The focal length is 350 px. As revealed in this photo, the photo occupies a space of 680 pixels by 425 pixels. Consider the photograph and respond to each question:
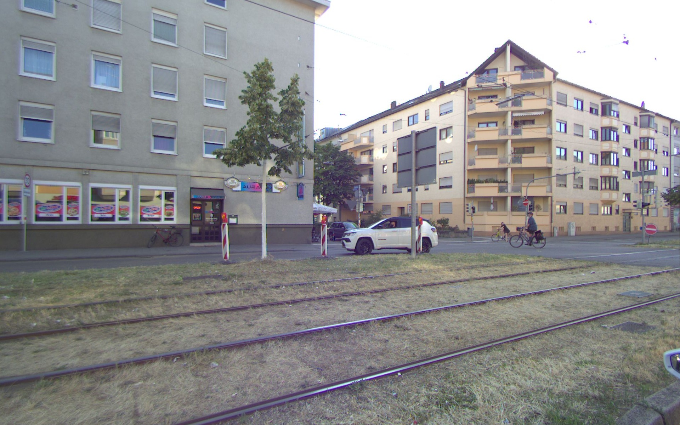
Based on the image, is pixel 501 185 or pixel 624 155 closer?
pixel 501 185

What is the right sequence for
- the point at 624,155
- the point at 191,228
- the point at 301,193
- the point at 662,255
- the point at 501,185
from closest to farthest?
the point at 662,255 → the point at 191,228 → the point at 301,193 → the point at 501,185 → the point at 624,155

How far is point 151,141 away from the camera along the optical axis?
707 inches

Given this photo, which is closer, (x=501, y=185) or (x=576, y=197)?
(x=501, y=185)

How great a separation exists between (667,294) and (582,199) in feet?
129

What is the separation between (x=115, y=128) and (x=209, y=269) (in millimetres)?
12486

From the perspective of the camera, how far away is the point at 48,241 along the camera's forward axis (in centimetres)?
1558

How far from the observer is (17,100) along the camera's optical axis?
593 inches

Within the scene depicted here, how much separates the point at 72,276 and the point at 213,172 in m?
12.5

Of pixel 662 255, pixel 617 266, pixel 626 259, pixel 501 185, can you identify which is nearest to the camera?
pixel 617 266

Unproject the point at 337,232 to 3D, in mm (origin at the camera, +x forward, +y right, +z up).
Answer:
(31147, -470, -1467)

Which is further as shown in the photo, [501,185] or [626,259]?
[501,185]

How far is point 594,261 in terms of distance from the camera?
37.0 ft

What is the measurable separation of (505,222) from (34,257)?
3568cm

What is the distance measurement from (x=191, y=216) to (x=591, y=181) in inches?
1699

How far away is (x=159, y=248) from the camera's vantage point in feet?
52.4

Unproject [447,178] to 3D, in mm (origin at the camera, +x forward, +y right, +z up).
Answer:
(39824, 12034, 3982)

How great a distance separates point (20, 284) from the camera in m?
6.63

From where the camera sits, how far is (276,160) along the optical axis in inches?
382

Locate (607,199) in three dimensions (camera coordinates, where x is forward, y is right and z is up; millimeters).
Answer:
(41622, 31657, 1804)

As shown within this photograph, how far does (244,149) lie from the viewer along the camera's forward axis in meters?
8.86

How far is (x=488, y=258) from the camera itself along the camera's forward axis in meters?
11.9

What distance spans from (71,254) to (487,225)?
33584 millimetres
